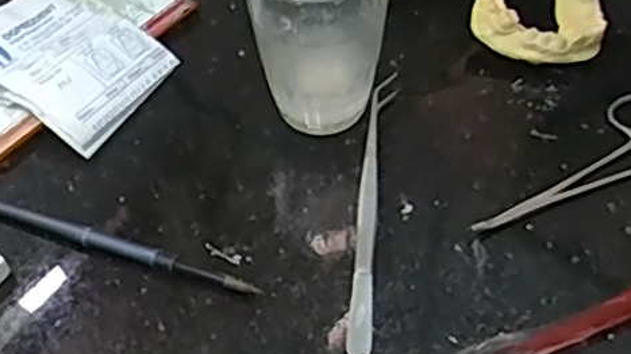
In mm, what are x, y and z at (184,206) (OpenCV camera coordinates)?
(-62, 14, 364)

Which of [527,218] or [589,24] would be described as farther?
[589,24]

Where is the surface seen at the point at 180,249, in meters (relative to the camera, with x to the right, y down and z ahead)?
(-0.062, 0.033, 0.349)

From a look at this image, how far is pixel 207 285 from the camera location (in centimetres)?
33.6

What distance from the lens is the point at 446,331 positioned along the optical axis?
322 millimetres

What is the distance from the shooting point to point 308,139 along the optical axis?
38.9 centimetres

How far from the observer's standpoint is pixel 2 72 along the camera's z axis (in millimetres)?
390

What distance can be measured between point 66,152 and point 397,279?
178mm

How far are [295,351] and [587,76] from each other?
0.703ft

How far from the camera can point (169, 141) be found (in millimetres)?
391

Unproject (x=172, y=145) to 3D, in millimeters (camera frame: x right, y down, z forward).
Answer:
(-73, -16, 389)

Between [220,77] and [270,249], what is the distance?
11.6cm

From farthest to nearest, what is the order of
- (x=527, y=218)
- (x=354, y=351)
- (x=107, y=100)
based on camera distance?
(x=107, y=100), (x=527, y=218), (x=354, y=351)

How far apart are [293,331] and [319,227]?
53mm

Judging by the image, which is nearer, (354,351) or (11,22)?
(354,351)

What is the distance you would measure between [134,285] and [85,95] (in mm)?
110

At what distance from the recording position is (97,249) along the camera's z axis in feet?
1.137

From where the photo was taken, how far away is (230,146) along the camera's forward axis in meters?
0.386

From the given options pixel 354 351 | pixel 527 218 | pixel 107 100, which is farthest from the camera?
pixel 107 100

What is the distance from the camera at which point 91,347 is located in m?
0.320

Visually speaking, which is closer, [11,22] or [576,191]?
[576,191]

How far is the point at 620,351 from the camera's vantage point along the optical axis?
312mm

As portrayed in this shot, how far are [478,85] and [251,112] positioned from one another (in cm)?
12.0
